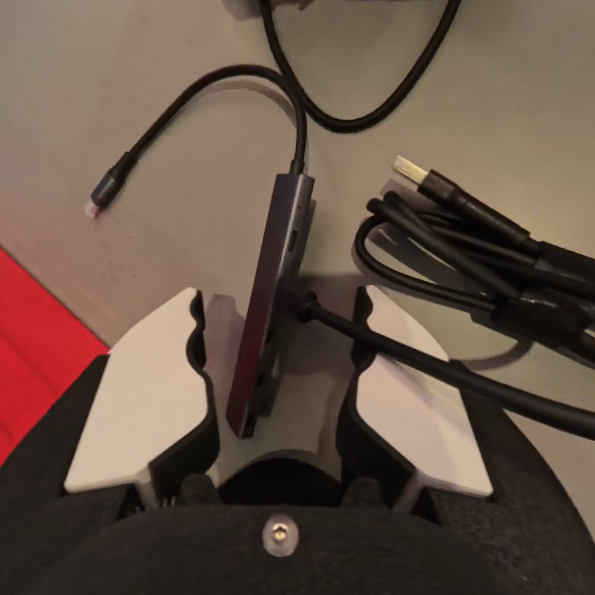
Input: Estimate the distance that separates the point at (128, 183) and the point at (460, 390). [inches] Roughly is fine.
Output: 8in
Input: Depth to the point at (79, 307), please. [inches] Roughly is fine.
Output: 8in
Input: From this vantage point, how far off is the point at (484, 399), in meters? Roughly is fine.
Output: 0.08m
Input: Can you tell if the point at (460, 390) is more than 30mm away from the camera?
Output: yes
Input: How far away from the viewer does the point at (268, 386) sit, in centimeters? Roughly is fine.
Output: 16cm
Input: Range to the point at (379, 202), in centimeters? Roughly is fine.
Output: 13cm
